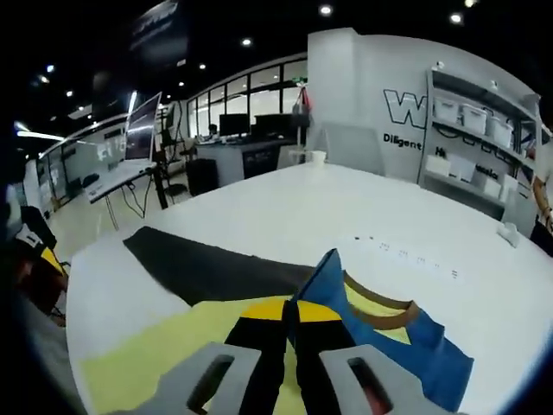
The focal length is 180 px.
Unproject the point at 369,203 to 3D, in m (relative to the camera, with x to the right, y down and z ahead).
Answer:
(0.245, -0.039, 0.506)

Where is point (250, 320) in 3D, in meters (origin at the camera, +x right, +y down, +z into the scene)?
(-0.019, 0.053, 0.081)

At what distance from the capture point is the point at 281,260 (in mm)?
295

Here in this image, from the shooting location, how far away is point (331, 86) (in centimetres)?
193.7

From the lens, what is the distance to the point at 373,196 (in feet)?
1.81

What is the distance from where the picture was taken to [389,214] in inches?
17.41

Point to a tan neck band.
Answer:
[381,300]

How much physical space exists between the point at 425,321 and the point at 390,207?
379 mm

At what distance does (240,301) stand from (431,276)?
32.0 centimetres

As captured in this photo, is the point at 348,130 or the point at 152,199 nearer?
the point at 348,130

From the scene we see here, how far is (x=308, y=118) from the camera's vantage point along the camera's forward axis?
222.8 centimetres

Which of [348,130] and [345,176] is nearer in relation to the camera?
[345,176]

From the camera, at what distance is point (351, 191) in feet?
1.92

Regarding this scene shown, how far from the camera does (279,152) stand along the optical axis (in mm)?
2338

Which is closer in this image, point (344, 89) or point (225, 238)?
point (225, 238)

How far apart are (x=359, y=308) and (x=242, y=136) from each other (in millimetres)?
2912

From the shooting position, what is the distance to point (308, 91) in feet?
7.03

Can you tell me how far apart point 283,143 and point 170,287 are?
7.722 ft
